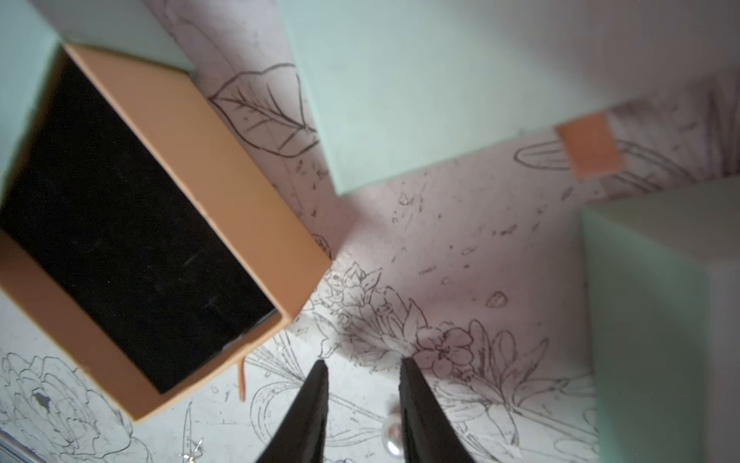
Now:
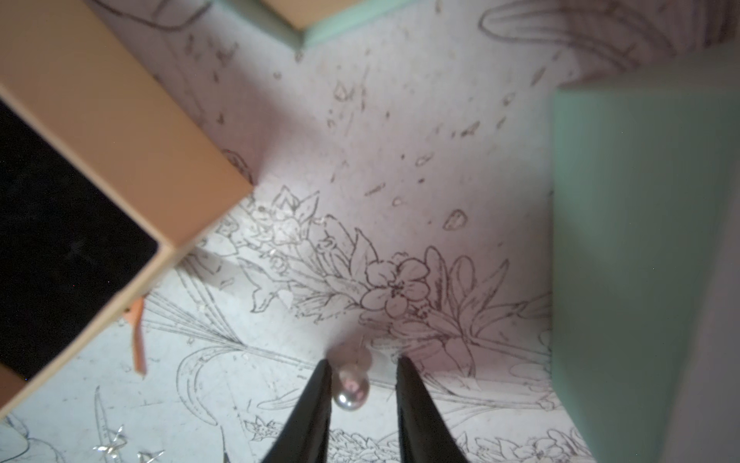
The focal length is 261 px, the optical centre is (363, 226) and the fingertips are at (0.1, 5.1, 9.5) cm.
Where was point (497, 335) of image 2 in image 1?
[540, 407]
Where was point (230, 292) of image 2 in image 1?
[304, 338]
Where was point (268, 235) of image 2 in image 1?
[339, 298]
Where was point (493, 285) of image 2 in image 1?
[534, 360]
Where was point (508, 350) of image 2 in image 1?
[552, 424]
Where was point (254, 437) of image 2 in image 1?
out of view
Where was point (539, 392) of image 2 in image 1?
out of view
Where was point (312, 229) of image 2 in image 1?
[374, 296]
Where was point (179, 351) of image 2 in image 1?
[256, 381]
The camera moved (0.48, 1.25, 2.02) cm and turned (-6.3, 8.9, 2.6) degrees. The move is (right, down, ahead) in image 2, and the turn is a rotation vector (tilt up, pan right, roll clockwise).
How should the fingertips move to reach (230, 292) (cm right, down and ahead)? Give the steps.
Same point in image 1: (304, 338)
Lens distortion: small
Without the rotation = (304, 338) rotated by (6.3, -8.9, -2.6) degrees = (268, 313)
Shift in x = 268 - 230 = 38 px
Pixels from centre = 268 - 363 = -95 px
Depth = (focal length · move right - pixels from centre · move ahead) / shift = (261 · 0.48 - (-95) · 2.02) / 38 = (125.28 - (-191.9)) / 38 = 317.18 / 38 = 8.3 cm
Right of the camera = (x - centre x) · depth / focal length = (230 - 363) · 8.3 / 261 = -4.2 cm
Down from the camera = (y - centre y) · depth / focal length = (292 - 226) · 8.3 / 261 = 2.1 cm
Offset = (right, down, depth) - fingertips = (-4.2, 2.1, 8.3) - (0.1, 5.1, 9.5) = (-4.3, -3.0, -1.2) cm
If I closed now, would that point be between the fingertips? no
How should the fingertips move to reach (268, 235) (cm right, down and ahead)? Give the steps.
Same point in image 1: (339, 298)
Lens distortion: small, but non-square pixels can throw off triangulation
Depth by eye ≈ 7.8 cm
Right of the camera = (x - centre x) · depth / focal length = (268 - 363) · 7.8 / 261 = -2.8 cm
Down from the camera = (y - centre y) · depth / focal length = (235 - 226) · 7.8 / 261 = 0.3 cm
Offset = (right, down, depth) - fingertips = (-2.8, 0.3, 7.8) - (0.1, 5.1, 9.5) = (-2.9, -4.8, -1.7) cm
If I closed now, would that point be between the fingertips? no
